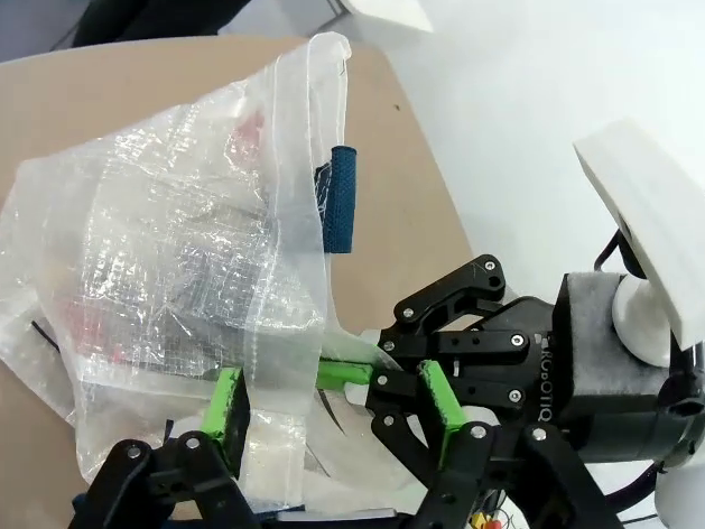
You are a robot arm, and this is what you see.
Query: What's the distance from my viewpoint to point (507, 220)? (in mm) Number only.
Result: 1264
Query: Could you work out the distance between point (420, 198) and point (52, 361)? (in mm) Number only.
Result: 605
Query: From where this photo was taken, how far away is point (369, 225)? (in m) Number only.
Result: 0.551
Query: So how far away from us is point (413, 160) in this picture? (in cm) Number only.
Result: 70.7
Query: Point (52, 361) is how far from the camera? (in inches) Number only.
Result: 8.4
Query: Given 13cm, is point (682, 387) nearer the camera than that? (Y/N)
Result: Y
